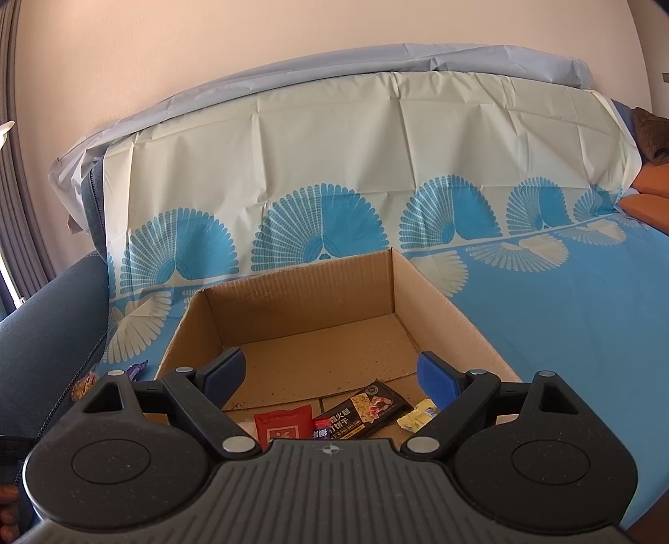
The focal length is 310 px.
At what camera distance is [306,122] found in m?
0.61

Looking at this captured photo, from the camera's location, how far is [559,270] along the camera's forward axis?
52.2 centimetres

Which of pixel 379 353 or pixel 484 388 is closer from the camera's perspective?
pixel 484 388

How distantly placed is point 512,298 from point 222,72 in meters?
0.87

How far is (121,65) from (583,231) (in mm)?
1417

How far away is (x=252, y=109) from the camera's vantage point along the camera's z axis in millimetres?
600

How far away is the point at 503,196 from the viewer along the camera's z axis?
685 millimetres

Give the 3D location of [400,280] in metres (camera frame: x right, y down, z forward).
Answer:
(0.092, -0.001, 0.413)

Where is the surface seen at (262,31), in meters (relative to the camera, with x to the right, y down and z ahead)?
(-0.189, -0.680, 0.639)

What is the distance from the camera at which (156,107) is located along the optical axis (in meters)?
0.59

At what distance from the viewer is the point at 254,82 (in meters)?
0.59

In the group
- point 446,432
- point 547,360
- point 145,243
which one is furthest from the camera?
point 145,243

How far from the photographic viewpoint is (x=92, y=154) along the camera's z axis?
1.875ft

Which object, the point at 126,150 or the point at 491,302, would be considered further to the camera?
the point at 126,150

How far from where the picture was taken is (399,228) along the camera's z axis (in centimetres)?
64.6

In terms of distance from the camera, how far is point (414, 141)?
638mm

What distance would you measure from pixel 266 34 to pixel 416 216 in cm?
64.2

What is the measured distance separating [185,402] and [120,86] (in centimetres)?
100.7

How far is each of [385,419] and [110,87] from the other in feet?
3.48

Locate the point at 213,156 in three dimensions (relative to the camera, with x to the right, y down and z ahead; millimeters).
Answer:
(-251, -264, 597)

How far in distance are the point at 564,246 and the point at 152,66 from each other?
120.0 cm

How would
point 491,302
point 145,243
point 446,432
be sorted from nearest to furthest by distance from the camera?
1. point 446,432
2. point 491,302
3. point 145,243

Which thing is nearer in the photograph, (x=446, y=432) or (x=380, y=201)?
(x=446, y=432)
